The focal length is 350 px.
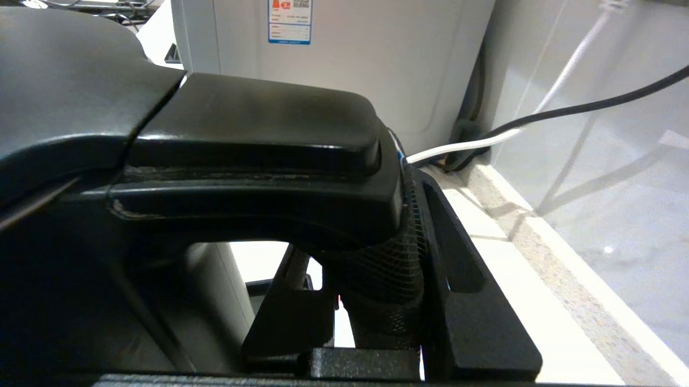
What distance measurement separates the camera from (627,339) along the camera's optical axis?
0.301m

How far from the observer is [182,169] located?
0.183ft

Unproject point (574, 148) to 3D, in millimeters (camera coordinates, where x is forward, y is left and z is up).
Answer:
(360, -237, 48)

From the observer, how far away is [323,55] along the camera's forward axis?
38.3 cm

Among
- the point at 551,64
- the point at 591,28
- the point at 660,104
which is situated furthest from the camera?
the point at 551,64

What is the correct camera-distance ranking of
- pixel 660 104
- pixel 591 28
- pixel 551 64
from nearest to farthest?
pixel 660 104 < pixel 591 28 < pixel 551 64

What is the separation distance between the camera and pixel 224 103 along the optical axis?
0.215 ft

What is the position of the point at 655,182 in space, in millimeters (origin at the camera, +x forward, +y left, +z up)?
(285, -256, 10)

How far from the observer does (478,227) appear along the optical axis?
0.461 meters

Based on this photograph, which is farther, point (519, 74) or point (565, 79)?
point (519, 74)

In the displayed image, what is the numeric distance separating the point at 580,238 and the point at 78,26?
42.5 cm

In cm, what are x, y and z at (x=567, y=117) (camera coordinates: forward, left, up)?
(36.4, -23.3, 8.1)

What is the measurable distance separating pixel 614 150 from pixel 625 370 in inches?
7.72

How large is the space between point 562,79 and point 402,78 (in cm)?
17.1

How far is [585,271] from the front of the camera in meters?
0.351

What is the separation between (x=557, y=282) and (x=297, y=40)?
380mm

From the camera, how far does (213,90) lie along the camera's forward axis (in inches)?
2.73

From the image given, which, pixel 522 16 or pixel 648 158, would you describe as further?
pixel 522 16

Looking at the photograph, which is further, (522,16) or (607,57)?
(522,16)

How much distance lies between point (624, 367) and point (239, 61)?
466 mm

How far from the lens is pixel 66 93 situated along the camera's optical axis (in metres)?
0.060

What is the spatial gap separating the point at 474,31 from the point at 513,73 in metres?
0.072

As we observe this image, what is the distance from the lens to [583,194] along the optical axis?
1.159ft
